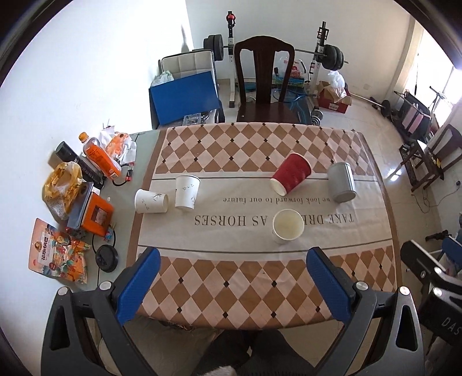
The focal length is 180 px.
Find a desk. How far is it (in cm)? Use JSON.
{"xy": [231, 289], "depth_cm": 41.1}
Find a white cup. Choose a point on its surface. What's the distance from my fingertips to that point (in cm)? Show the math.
Where the fingertips would meet: at (231, 242), depth ≈ 13.1 cm
White cup: at (151, 201), depth ≈ 47.2 cm
Forward = object depth − fingertip depth = 47.2 − 13.1 = 34.1 cm
Right of the fingertips ≈ -23.1 cm
Down from the fingertips ≈ -2.0 cm
Distance = √(forward² + right² + down²) = √(34.1² + (-23.1)² + (-2.0)²) = 41.2 cm
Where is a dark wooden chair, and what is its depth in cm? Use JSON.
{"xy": [264, 83], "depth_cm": 110.7}
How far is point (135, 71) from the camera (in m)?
0.75
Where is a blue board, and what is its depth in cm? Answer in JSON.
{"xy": [183, 98], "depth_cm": 106.1}
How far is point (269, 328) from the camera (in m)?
0.36
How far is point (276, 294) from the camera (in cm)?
39.6
